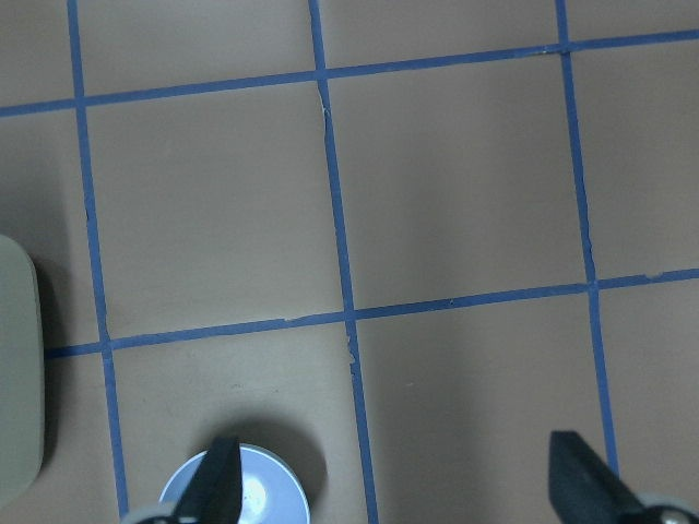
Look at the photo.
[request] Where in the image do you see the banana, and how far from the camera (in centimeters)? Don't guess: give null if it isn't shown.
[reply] null
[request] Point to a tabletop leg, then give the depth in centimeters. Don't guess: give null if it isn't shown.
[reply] null
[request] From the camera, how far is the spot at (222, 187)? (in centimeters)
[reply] around 48 cm
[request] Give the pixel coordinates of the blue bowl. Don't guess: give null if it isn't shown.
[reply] (273, 496)
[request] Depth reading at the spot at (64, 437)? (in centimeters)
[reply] around 48 cm
